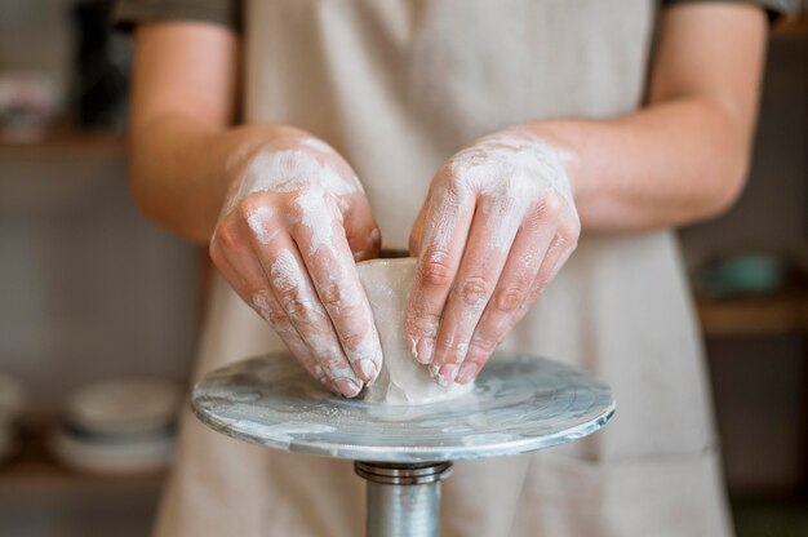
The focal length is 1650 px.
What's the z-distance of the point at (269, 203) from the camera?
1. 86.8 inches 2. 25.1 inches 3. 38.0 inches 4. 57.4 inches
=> 3
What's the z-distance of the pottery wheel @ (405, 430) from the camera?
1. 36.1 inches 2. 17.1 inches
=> 1
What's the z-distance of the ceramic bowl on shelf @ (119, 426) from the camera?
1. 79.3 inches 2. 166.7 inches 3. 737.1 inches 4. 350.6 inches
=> 1
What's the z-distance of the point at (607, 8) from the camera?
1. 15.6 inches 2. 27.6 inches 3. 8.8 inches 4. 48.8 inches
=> 4
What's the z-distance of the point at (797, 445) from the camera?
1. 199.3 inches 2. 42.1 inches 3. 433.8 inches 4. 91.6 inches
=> 4
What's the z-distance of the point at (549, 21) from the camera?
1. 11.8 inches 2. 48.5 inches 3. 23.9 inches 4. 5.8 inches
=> 2
